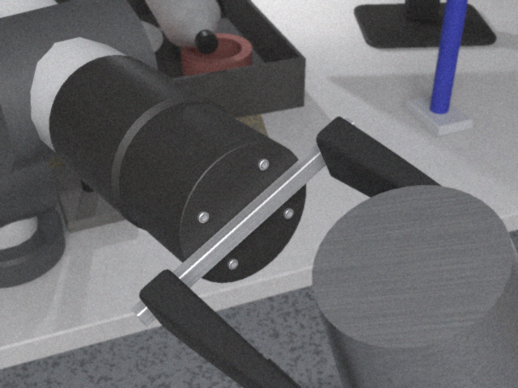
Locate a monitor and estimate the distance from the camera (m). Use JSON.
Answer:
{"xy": [417, 25], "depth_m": 1.265}

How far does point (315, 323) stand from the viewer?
1.661 metres

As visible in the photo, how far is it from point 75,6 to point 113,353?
1.252 metres

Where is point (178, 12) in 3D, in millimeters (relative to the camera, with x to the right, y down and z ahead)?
(-113, -254, 1035)

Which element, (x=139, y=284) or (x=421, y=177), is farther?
(x=139, y=284)

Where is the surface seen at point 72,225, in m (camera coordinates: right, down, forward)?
(-0.206, 0.035, 0.818)

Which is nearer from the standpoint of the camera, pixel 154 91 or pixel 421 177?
pixel 421 177

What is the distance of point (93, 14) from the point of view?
43.6 centimetres

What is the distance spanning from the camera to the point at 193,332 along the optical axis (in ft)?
0.880

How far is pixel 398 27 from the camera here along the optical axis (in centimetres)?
125.6

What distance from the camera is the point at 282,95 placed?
1.035 metres

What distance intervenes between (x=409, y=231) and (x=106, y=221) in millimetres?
655

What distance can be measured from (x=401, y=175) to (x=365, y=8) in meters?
1.099

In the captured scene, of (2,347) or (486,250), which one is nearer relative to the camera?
(486,250)

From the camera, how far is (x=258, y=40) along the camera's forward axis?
3.841 feet

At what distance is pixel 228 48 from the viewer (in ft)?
3.722

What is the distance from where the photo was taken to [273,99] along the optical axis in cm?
103.3

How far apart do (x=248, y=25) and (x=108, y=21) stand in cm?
79.1
